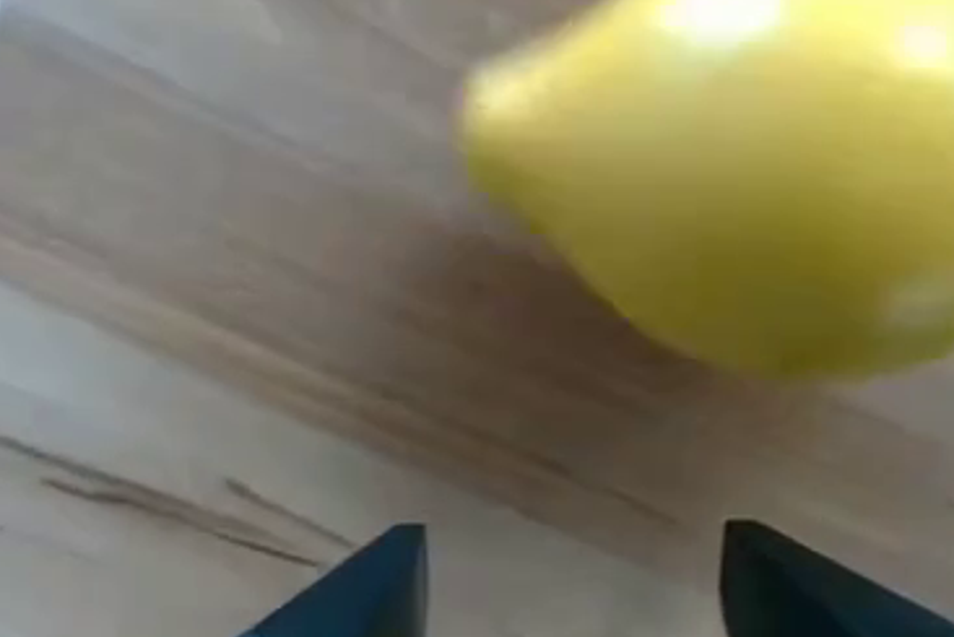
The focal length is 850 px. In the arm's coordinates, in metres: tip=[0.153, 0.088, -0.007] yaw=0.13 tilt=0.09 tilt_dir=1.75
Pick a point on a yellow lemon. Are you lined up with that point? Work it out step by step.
Yellow lemon: at (801, 152)
Where the gripper would land: (576, 519)
Gap right in the picture ≈ 0.016 m
Gap up in the picture ≈ 0.049 m
Picture right, in the arm's axes = (cos(yaw), sin(yaw)) = (cos(0.13), sin(0.13)) = (0.992, 0.130)
Picture up, in the arm's axes = (-sin(yaw), cos(yaw)) = (-0.130, 0.992)
Move = gap right × picture right + gap up × picture up = 0.016 × (0.992, 0.130) + 0.049 × (-0.130, 0.992) = (0.010, 0.051) m
Goal = tip + move = (0.153, 0.088) + (0.010, 0.051) = (0.163, 0.139) m
Length of the move = √(0.010² + 0.051²) = 0.052 m
Lined up (within 0.02 m)? 0.052 ≥ 0.02, so no
